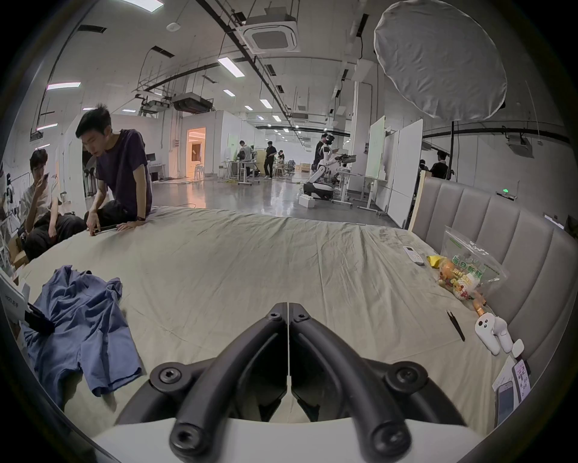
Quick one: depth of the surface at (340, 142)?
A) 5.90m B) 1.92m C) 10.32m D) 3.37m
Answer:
A
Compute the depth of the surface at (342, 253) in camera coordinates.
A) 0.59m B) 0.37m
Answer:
A
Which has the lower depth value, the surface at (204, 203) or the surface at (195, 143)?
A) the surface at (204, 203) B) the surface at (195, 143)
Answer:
A
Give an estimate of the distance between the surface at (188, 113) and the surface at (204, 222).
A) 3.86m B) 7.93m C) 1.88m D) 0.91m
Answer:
B
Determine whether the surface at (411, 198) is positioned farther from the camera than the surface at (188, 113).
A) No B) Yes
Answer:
A
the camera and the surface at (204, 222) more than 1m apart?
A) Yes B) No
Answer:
B
